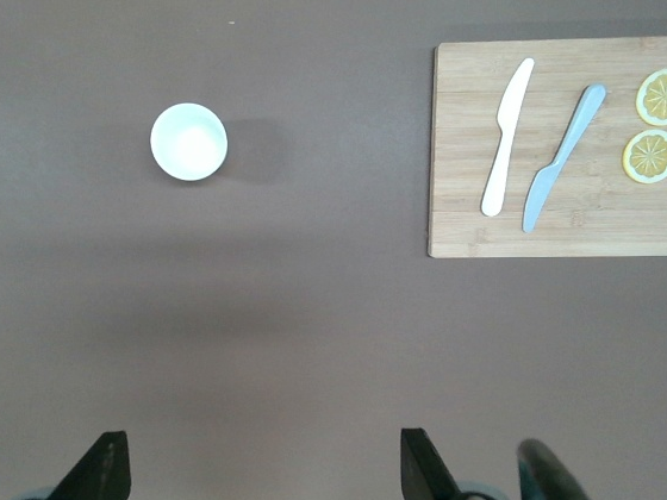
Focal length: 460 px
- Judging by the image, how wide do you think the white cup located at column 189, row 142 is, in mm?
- Approx. 77 millimeters
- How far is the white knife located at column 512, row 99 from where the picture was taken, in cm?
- Approx. 50.8 centimeters
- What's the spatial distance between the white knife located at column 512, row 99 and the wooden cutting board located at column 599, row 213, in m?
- Approx. 0.169 meters
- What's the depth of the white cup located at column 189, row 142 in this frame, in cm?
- Approx. 50.4 centimeters
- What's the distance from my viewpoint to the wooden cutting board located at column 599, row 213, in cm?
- Approx. 53.1 centimeters
